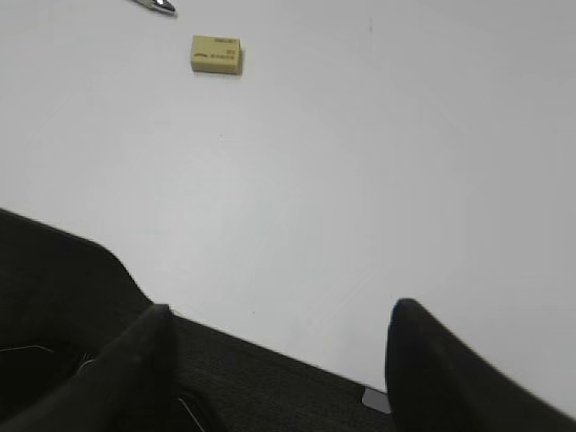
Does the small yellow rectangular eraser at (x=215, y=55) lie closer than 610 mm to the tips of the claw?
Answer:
yes
